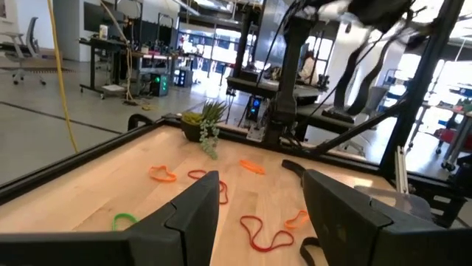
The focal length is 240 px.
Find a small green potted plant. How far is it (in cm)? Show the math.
Pixel: (199, 124)
Opposite edges: (180, 123), (218, 130)
Span in pixels = sqrt((218 - 180)^2 + (130 - 123)^2) = 39 px
Physical span: about 10.9 cm
Distance = focal length * physical span / span in pixels = 240 * 10.9 / 39 = 67.1 cm
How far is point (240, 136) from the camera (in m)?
0.80
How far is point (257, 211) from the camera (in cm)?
43.2
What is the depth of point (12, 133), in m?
2.24
